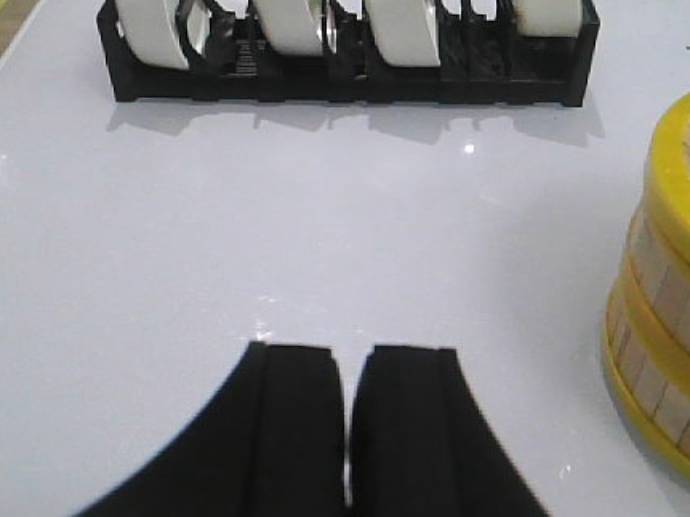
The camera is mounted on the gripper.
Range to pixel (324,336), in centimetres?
49.0 centimetres
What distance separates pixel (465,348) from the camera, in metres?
0.483 metres
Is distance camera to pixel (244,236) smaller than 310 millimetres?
no
